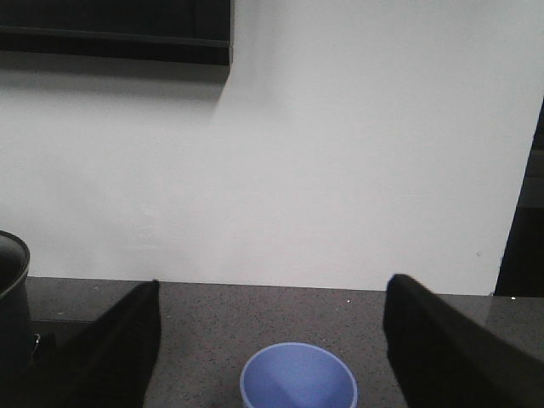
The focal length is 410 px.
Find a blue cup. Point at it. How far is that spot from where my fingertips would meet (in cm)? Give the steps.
Where the fingertips would meet: at (277, 307), depth ≈ 11.7 cm
Blue cup: at (290, 374), depth ≈ 33.3 cm
Forward = object depth - fingertip depth = 33.3 - 11.7 = 21.6 cm
Right of the fingertips ≈ 1.1 cm
Down from the fingertips ≈ 11.1 cm
Straight-line distance = √(forward² + right² + down²) = √(21.6² + 1.1² + 11.1²) = 24.3 cm
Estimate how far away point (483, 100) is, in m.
0.51
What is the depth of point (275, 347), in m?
0.33
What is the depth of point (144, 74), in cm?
49.2
